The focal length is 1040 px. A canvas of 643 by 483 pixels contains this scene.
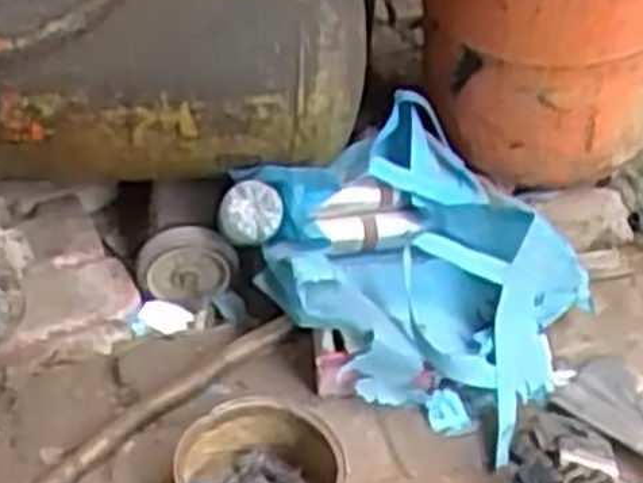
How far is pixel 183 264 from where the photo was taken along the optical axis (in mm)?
1193

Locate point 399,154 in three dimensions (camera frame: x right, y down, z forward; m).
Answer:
(0.097, -0.108, 1.307)

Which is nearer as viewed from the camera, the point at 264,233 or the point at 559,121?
the point at 264,233

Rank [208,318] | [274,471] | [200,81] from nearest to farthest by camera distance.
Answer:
[274,471] < [200,81] < [208,318]

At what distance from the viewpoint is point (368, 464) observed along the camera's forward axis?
106.5cm

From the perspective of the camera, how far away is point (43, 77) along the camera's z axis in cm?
100.1

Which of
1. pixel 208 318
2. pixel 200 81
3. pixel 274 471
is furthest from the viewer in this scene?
pixel 208 318

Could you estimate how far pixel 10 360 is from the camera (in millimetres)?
1086

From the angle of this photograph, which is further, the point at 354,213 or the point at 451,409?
the point at 354,213

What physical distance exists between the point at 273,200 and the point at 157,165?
0.430ft

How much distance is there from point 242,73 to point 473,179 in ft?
1.251

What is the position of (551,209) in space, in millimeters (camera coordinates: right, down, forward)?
(293, -41, 1325)

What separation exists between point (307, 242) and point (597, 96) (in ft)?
1.330

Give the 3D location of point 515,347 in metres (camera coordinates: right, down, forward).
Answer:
(0.211, 0.115, 1.132)

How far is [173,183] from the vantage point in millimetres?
1169

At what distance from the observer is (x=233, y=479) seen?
0.960 m

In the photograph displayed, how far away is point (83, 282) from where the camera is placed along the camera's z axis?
3.958ft

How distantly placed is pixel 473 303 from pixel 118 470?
43.2 centimetres

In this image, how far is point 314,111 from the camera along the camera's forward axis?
1103 mm

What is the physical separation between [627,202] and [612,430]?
0.431m

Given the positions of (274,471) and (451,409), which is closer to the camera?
(274,471)

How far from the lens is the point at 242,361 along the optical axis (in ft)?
3.713

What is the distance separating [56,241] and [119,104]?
273 mm
